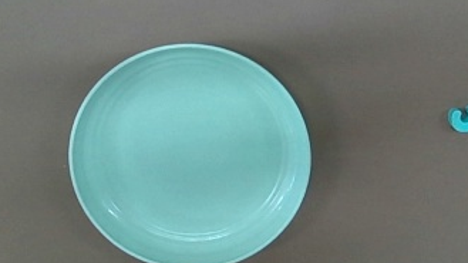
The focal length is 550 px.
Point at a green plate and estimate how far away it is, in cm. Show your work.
Position in the image: (191, 142)
Edge pixels: (68, 157), (310, 157)
Size in pixels = 310 - 68 = 242 px
Actual size ≈ 19.8 cm
Depth = focal length · actual size / size in pixels = 550 · 19.8 / 242 = 45.0 cm
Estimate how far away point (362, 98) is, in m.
0.47
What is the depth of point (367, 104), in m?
0.47
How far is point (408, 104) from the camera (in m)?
0.47
